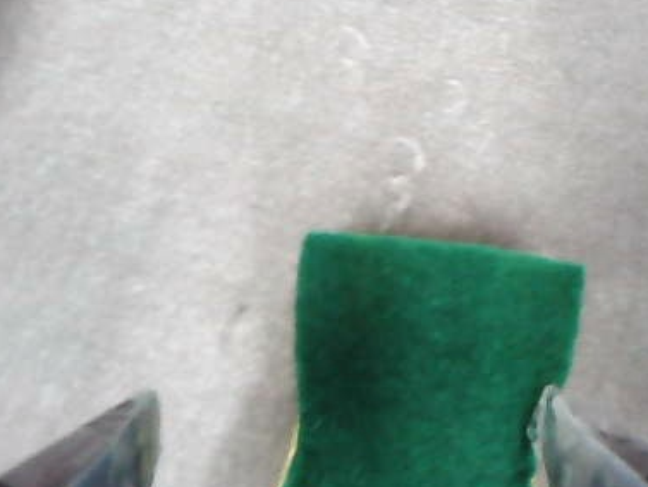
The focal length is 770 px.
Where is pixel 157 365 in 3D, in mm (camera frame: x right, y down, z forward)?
(-45, 33, 211)

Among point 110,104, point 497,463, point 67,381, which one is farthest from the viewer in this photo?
point 110,104

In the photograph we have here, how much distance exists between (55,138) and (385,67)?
0.098 m

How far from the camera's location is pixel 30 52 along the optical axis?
0.778 ft

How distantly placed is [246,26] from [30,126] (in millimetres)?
70

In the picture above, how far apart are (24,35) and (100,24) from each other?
0.074 feet

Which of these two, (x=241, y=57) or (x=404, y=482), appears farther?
(x=241, y=57)

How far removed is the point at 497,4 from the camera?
0.766 ft

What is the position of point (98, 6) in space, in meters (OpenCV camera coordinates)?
(-0.068, -0.072, 0.241)

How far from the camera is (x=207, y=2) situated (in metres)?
0.239

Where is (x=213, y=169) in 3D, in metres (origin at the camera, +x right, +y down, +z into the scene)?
(-0.032, -0.021, 0.225)

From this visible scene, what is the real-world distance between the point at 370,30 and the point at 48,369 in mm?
134

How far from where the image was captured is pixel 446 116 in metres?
0.225

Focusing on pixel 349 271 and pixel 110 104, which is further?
pixel 110 104

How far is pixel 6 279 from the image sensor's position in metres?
0.219

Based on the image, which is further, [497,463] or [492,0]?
[492,0]

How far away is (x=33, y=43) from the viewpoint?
23.8cm

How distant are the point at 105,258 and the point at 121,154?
31mm

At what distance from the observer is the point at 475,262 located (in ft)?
0.513

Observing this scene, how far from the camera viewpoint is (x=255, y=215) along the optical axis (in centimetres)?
22.1

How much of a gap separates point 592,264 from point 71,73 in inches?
6.33

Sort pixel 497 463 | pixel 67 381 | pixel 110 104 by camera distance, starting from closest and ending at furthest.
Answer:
1. pixel 497 463
2. pixel 67 381
3. pixel 110 104

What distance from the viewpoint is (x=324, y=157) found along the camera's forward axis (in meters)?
0.224
